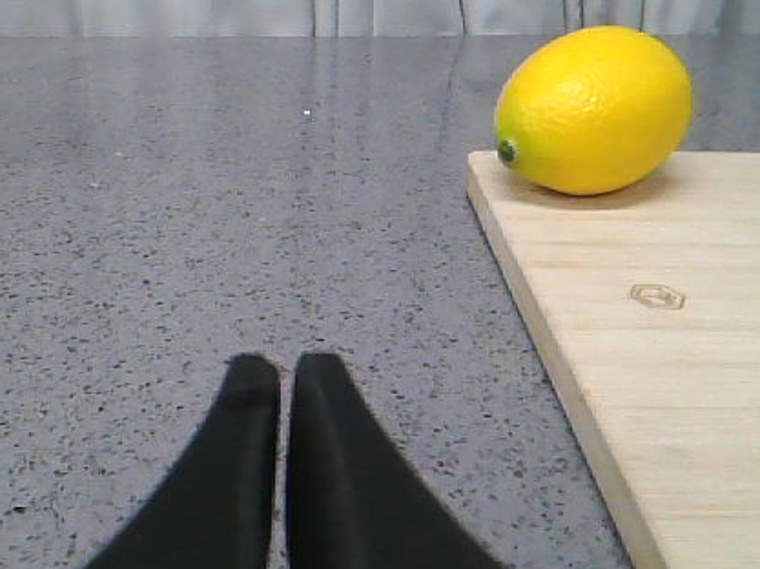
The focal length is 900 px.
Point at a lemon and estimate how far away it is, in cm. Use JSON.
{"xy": [596, 108], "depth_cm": 34.6}
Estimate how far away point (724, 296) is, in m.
0.301
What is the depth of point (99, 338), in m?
0.312
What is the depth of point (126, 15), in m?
0.736
